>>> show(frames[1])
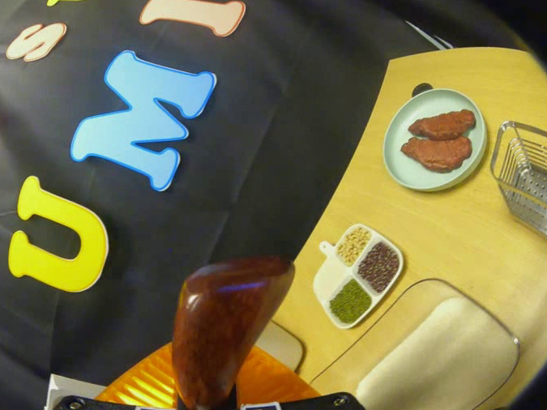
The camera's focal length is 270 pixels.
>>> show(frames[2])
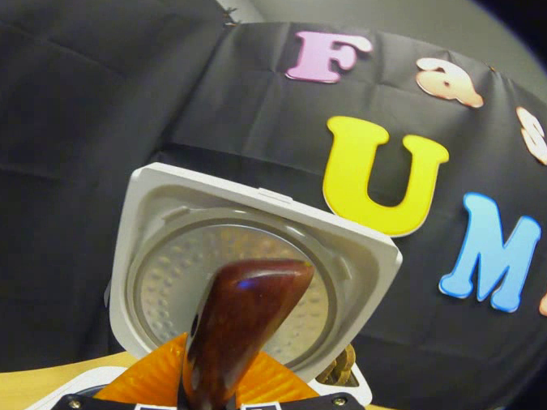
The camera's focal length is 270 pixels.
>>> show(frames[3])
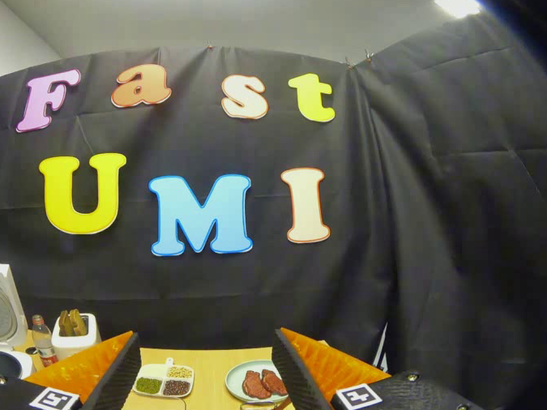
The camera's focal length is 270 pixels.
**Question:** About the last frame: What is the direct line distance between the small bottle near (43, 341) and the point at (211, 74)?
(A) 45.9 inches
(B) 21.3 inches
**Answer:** (A)

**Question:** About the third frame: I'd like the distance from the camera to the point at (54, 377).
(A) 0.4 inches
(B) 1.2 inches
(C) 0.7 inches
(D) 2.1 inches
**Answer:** (D)

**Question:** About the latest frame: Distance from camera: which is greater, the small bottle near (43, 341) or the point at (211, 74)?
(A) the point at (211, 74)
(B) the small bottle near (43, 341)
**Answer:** (A)

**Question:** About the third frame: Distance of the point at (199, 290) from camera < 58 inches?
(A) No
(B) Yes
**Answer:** (B)

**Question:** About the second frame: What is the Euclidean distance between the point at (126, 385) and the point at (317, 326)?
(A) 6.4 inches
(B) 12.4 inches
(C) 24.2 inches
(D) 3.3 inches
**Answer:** (A)

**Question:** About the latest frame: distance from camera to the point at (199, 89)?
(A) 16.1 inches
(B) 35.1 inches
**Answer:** (B)

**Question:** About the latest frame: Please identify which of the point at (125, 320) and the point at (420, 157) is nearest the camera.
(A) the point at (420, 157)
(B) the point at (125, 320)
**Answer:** (B)

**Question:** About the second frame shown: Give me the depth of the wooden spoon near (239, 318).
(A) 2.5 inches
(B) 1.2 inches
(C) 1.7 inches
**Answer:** (A)

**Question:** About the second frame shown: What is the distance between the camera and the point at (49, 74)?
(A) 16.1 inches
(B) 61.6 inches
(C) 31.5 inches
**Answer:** (A)

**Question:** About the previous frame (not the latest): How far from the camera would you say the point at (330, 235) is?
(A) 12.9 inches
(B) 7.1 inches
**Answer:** (B)

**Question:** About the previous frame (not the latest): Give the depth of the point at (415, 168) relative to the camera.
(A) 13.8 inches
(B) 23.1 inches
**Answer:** (B)

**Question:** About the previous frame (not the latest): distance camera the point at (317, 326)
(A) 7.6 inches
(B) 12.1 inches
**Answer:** (A)

